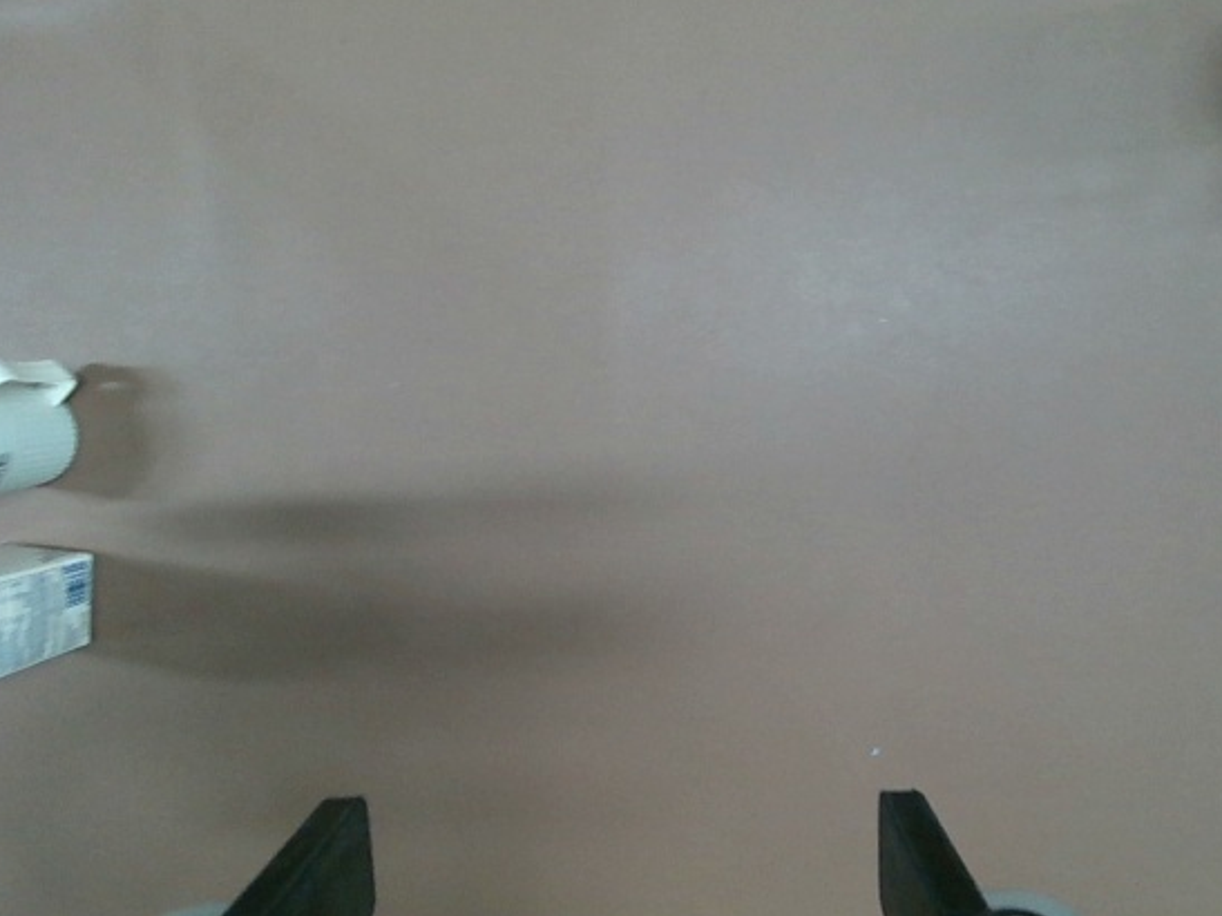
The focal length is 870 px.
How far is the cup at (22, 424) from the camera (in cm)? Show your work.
Actual span ≈ 8.4 cm
Edges: (22, 363), (22, 488)
Span in the image = 488 - 363 = 125 px
Distance = focal length · actual span / span in the image = 870 · 8.4 / 125 = 58.5 cm
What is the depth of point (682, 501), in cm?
61.2
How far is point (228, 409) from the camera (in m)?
0.62
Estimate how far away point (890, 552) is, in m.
0.61
